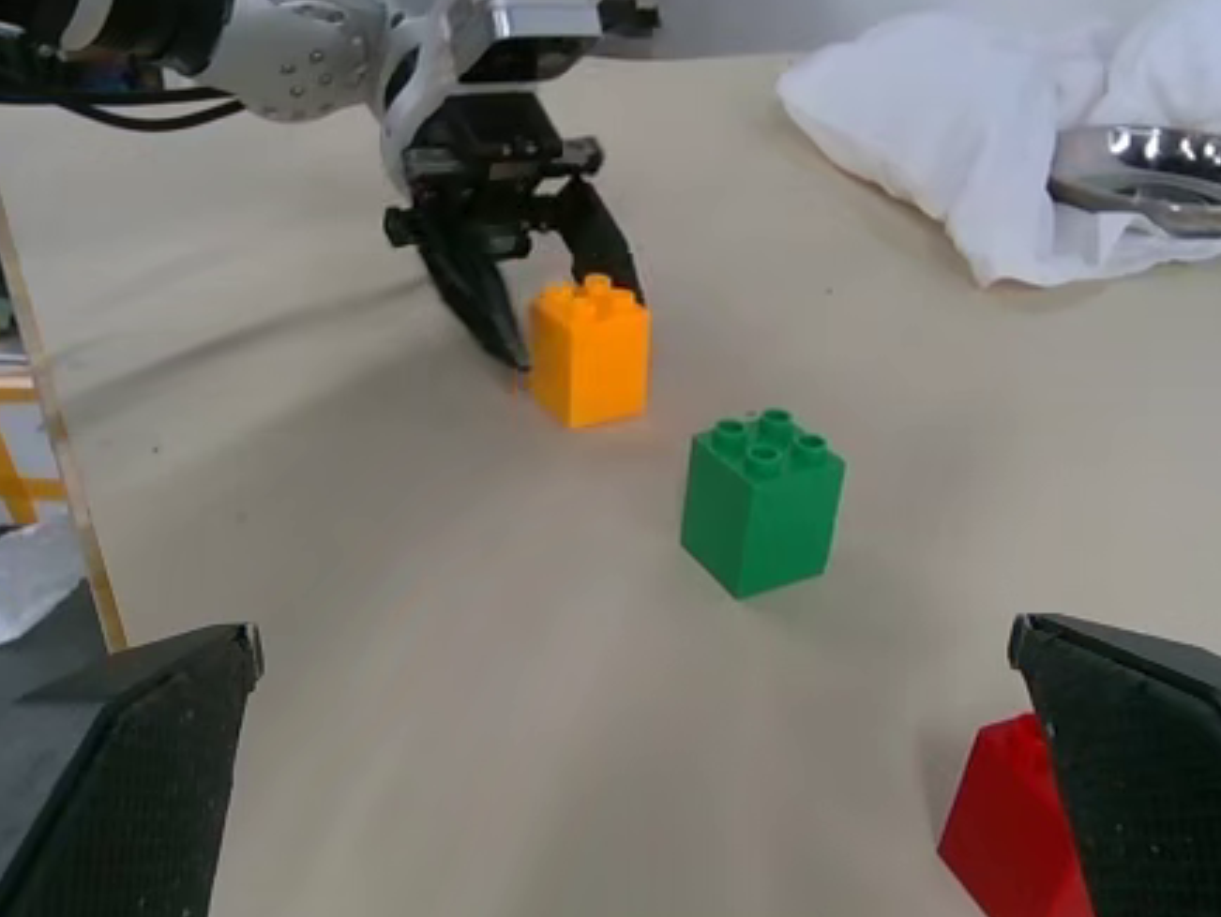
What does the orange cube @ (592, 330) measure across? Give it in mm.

around 41 millimetres

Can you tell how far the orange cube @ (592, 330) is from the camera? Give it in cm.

around 37.8 centimetres

